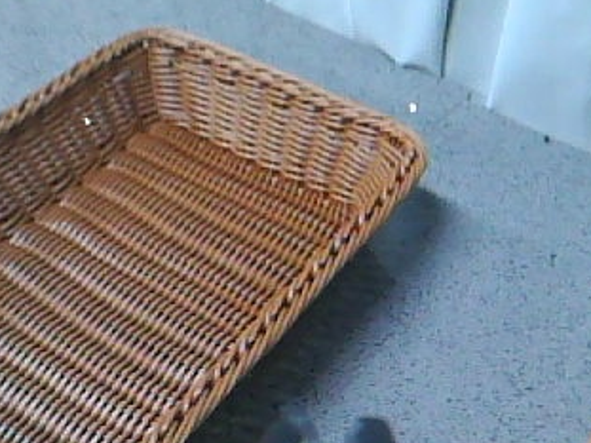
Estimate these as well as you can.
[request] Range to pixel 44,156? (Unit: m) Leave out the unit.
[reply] 0.592
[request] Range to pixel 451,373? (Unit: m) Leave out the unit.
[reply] 0.520
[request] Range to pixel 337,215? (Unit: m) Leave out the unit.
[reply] 0.590
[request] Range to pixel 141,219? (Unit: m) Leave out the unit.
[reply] 0.589
